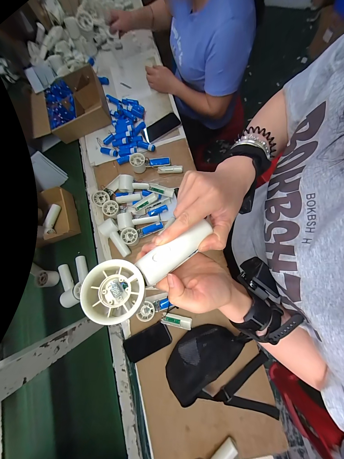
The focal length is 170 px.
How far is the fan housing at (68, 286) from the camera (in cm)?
60.7
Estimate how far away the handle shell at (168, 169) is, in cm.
65.3
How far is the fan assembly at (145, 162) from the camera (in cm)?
64.7
